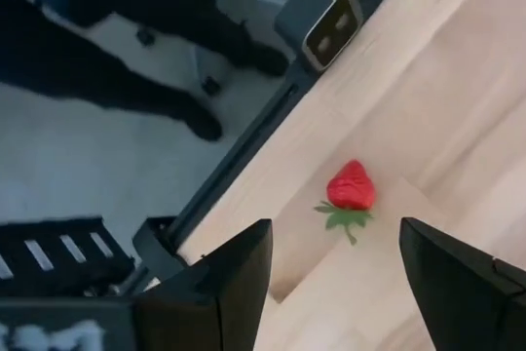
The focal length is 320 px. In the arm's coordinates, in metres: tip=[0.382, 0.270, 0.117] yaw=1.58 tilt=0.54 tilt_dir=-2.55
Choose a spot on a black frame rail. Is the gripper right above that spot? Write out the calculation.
Black frame rail: at (236, 167)
Going straight down, the gripper lands at: (372, 217)
Offset right in the picture ≈ -0.107 m
Offset up in the picture ≈ 0.038 m
Picture right, in the arm's axes = (cos(yaw), sin(yaw)) = (cos(1.58), sin(1.58)) = (-0.009, 1.000)
Picture up, in the arm's axes = (-sin(yaw), cos(yaw)) = (-1.000, -0.009)
Move = offset right · picture right + offset up · picture up = -0.107 · (-0.009, 1.000) + 0.038 · (-1.000, -0.009) = (-0.037, -0.107) m
Target = tip + move = (0.382, 0.270) + (-0.037, -0.107) = (0.345, 0.163) m
Length of the move = √((-0.037)² + (-0.107)²) = 0.113 m
Lined up (within 0.02 m)? 0.113 ≥ 0.02, so no
